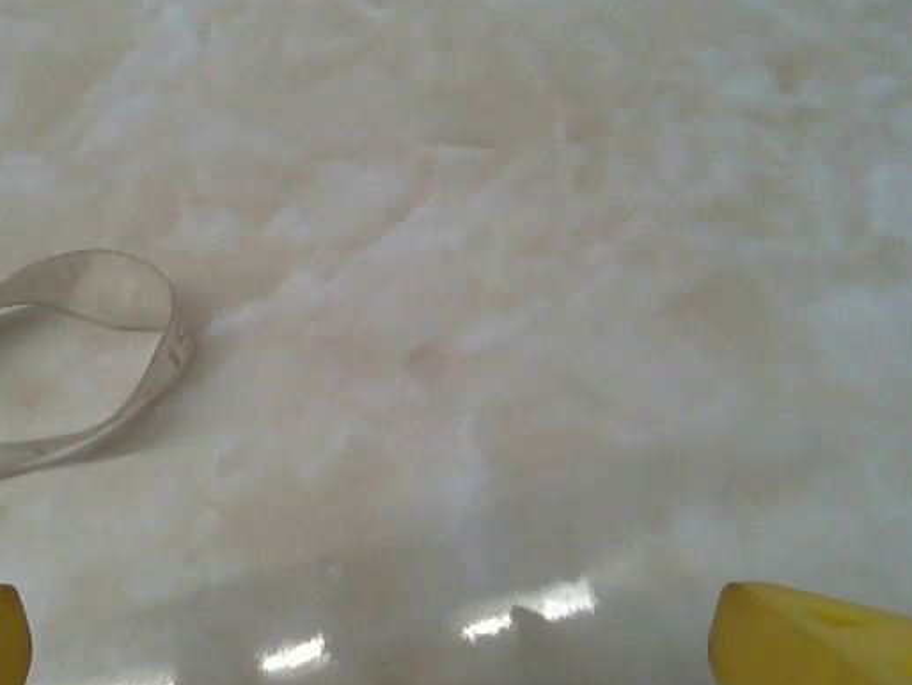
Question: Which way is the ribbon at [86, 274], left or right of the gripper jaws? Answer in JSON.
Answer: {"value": "left"}

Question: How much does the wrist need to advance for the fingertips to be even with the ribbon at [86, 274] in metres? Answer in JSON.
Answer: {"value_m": 0.119}

